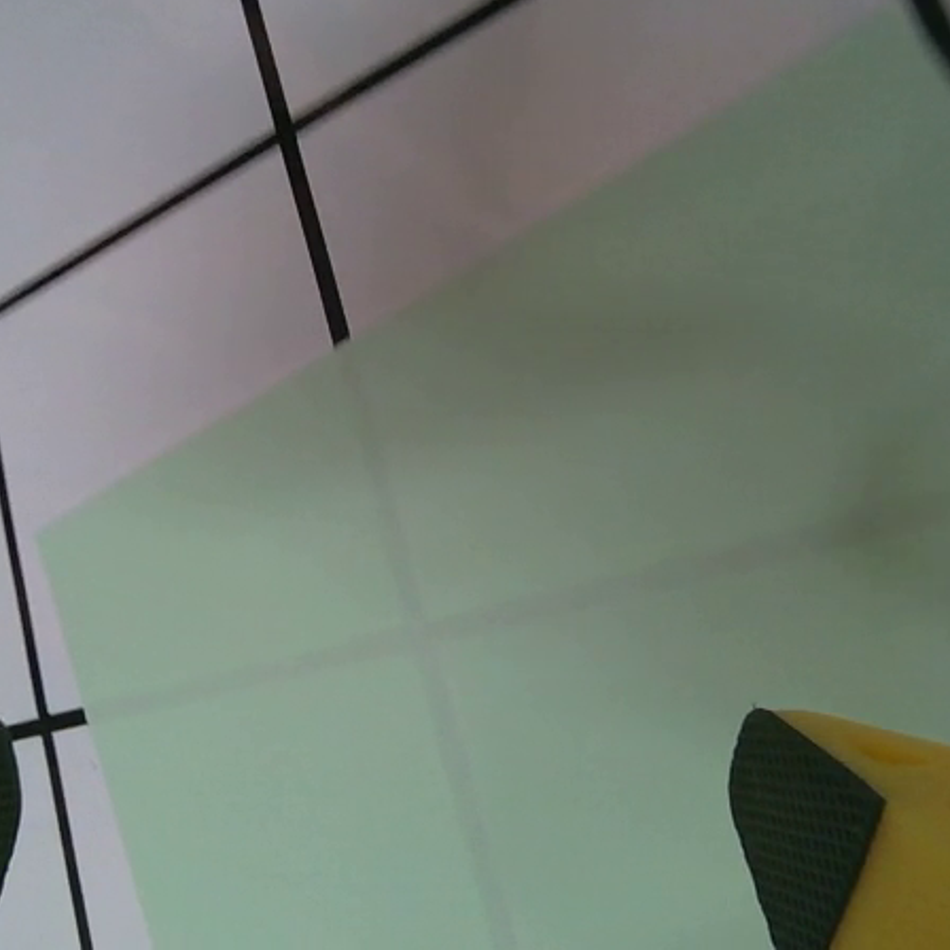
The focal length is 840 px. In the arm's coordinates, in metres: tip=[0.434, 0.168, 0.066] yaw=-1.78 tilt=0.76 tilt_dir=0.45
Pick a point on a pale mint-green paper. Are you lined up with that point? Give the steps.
Pale mint-green paper: pixel (429, 637)
Where the gripper would land, going straight down: (530, 687)
Offset right in the picture ≈ -0.018 m
Offset up in the picture ≈ 0.008 m
Picture right, in the arm's axes = (cos(yaw), sin(yaw)) = (cos(-1.78), sin(-1.78)) = (-0.208, -0.978)
Picture up, in the arm's axes = (-sin(yaw), cos(yaw)) = (0.978, -0.208)
Move = offset right × picture right + offset up × picture up = -0.018 × (-0.208, -0.978) + 0.008 × (0.978, -0.208) = (0.012, 0.016) m
Target = tip + move = (0.434, 0.168) + (0.012, 0.016) = (0.446, 0.184) m
Length of the move = √(0.012² + 0.016²) = 0.02000 m
Lined up (within 0.02 m)? 0.02000 ≥ 0.02, so no
